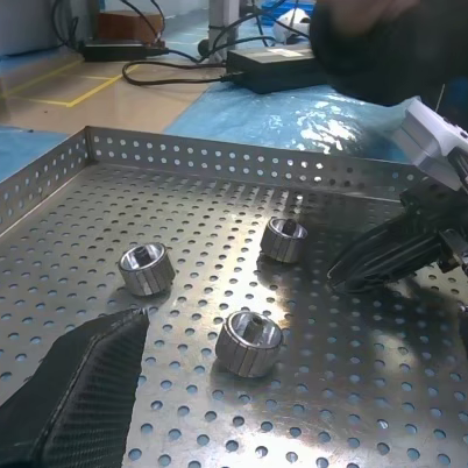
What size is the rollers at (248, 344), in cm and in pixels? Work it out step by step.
True size: about 4.0 cm
Edge pixels: (238, 375), (259, 313)
Size in the image = sqrt((259 - 238)^2 + (375 - 313)^2) = 65 px
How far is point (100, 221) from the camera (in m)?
0.397
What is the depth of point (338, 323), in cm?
30.2
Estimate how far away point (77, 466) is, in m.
0.066
